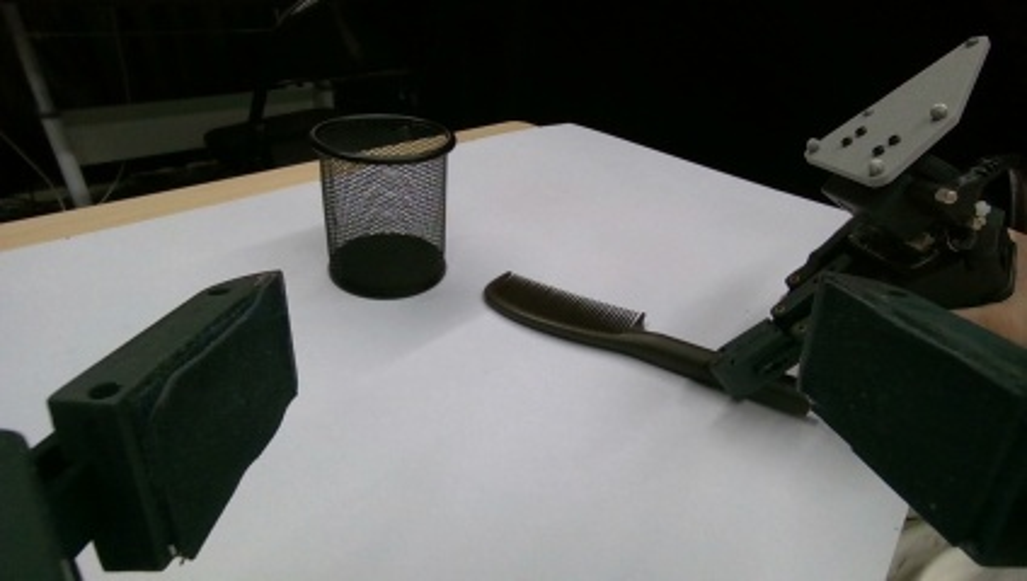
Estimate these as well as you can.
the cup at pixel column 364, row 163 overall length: 12.4 cm
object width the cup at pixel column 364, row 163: 7.5 cm
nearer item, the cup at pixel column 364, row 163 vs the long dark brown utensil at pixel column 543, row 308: the cup
